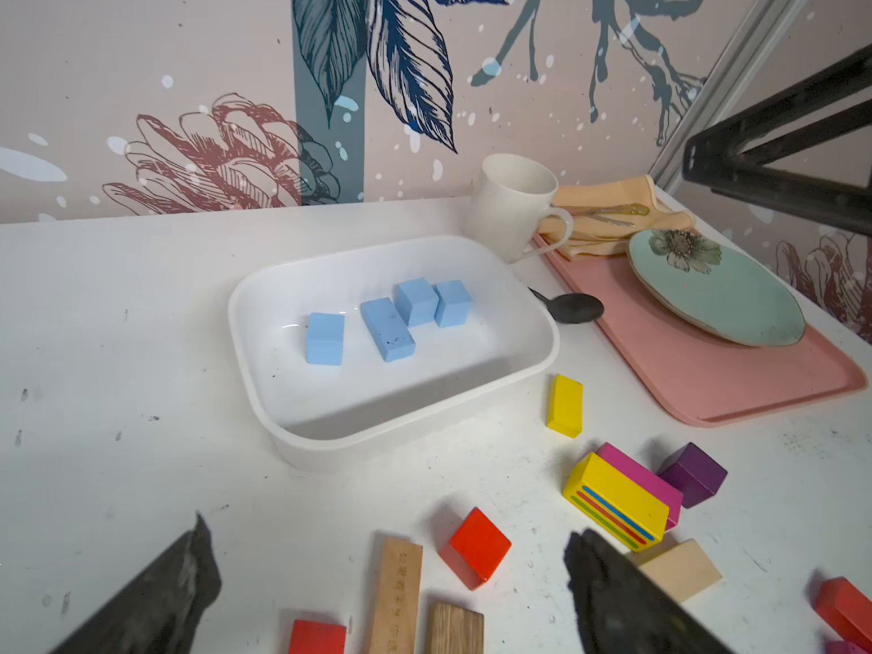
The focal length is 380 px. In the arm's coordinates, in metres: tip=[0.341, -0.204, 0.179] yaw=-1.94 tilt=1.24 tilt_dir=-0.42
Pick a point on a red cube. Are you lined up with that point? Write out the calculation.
Red cube: pixel (480, 545)
Going straight down, the gripper lands at: (346, 639)
Gap right in the image ~ 0.077 m
Gap up in the image ~ 0.043 m
Image right, in the arm's axes = (cos(yaw), sin(yaw)) = (cos(-1.94), sin(-1.94)) = (-0.361, -0.933)
Image up, in the arm's axes = (-sin(yaw), cos(yaw)) = (0.933, -0.361)
Move = gap right * image right + gap up * image up = 0.077 * (-0.361, -0.933) + 0.043 * (0.933, -0.361) = (0.012, -0.087) m
Target = tip + move = (0.341, -0.204) + (0.012, -0.087) = (0.353, -0.291) m
Distance to move = sqrt(0.012**2 + (-0.087)**2) = 0.088 m
Lined up (within 0.02 m)? 0.088 >= 0.02, so no
